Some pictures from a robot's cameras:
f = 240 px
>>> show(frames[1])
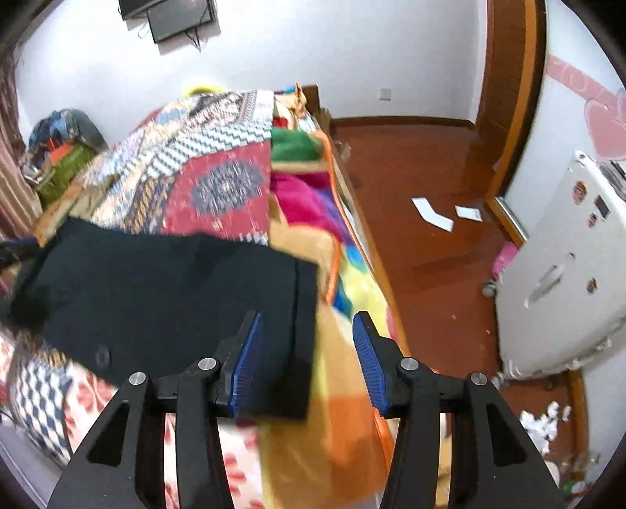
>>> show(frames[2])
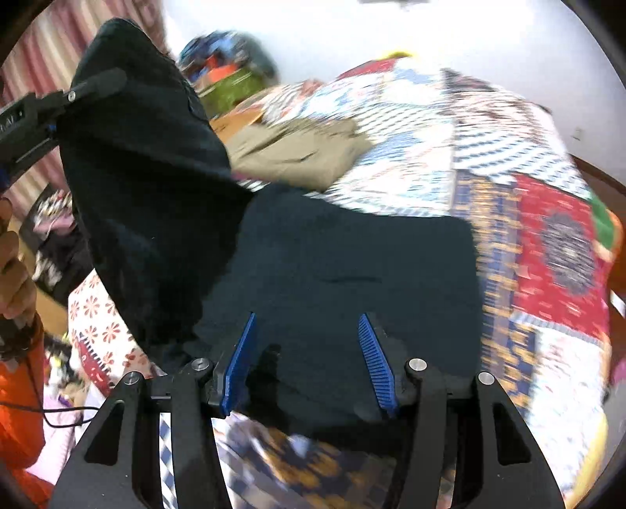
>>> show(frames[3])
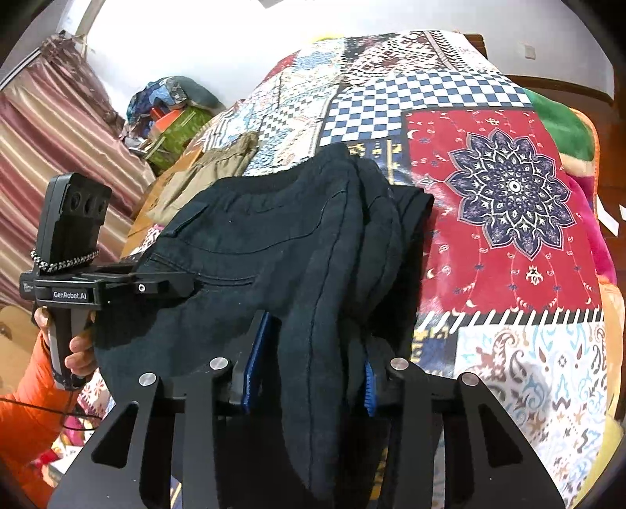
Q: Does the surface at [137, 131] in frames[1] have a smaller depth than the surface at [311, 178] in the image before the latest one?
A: no
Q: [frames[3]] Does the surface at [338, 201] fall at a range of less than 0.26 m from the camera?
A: yes
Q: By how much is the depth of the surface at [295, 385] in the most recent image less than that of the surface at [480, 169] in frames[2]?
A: 0.158 m
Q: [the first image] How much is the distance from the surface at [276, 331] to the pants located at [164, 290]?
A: 0.116 m
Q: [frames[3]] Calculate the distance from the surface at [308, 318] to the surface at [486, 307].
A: 0.110 m
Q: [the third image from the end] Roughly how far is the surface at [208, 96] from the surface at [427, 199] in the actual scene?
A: 1.043 m
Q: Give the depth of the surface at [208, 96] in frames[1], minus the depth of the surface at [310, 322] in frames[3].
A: 0.599 m
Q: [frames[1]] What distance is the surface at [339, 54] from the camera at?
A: 1.123 m
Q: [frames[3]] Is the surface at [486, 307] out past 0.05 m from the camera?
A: yes
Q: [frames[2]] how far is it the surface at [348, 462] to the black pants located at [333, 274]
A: 0.136 m
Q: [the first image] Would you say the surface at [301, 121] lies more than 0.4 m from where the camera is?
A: yes
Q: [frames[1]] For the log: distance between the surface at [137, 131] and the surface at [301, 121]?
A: 0.585 m
